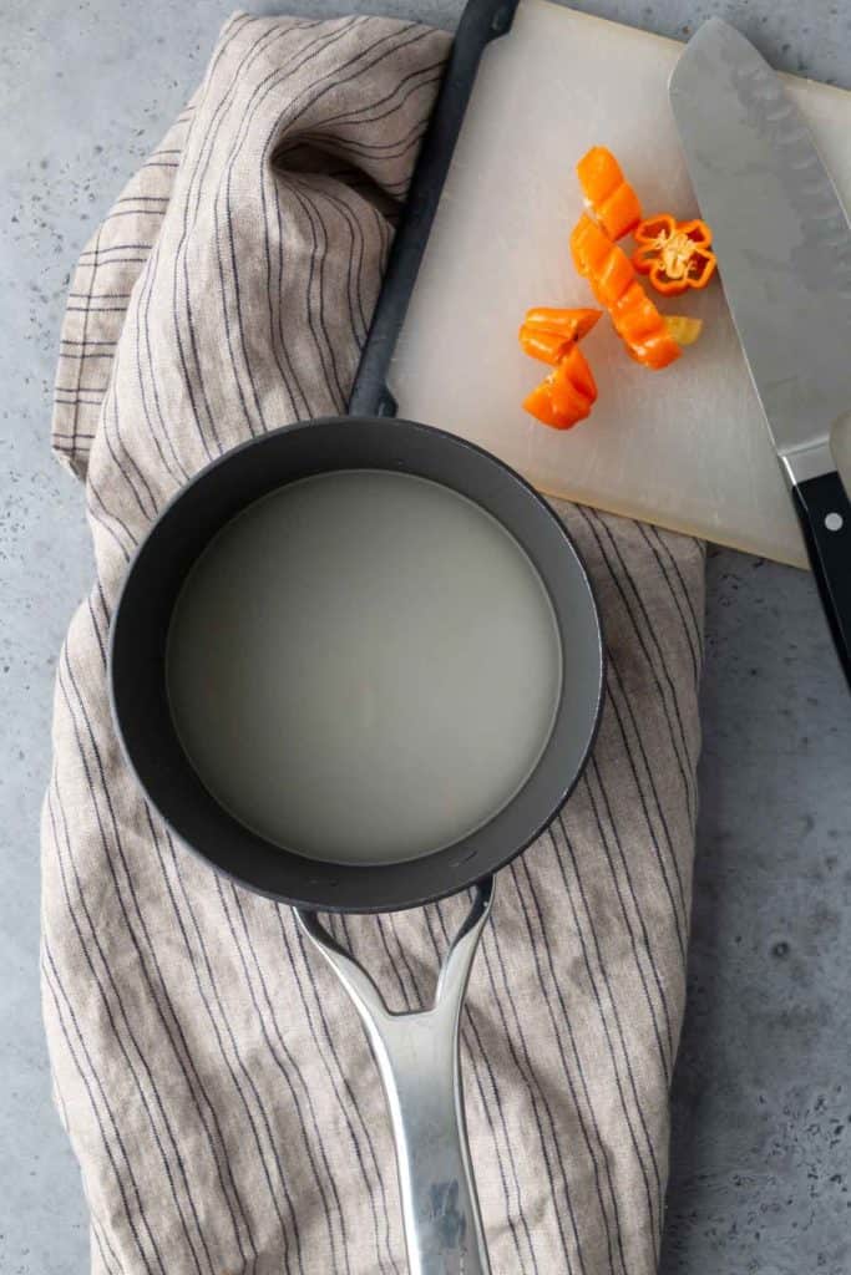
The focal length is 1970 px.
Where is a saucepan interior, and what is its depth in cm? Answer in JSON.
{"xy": [305, 851], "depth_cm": 71.7}
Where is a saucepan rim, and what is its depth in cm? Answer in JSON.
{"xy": [268, 857], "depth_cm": 70.5}
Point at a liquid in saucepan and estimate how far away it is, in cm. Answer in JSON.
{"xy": [363, 669], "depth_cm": 71.0}
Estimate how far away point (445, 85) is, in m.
0.774
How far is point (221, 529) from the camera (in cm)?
72.9
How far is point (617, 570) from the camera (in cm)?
75.0
